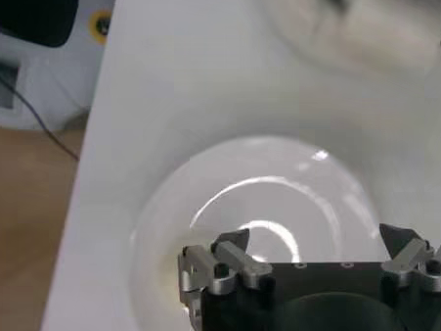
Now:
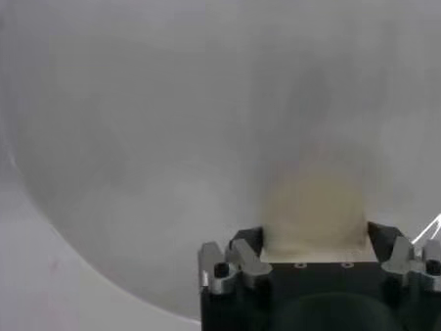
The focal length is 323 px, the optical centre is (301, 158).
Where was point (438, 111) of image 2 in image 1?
hidden
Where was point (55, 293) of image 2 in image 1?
out of view
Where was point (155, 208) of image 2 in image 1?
[183, 312]
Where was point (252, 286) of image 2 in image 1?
on the gripper
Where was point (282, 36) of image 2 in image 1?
[266, 231]
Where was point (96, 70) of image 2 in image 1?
[171, 242]
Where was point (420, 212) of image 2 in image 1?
out of view
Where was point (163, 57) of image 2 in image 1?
[205, 237]
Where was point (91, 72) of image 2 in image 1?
[169, 243]
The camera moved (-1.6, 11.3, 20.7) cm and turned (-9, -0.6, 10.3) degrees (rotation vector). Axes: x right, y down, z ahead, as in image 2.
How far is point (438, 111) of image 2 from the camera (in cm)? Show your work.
Match in image 1: hidden, so can't triangulate
Depth by eye ≈ 24.8 cm
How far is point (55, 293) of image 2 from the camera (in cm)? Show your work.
Match in image 1: out of view, so can't triangulate
Depth by eye ≈ 19.8 cm
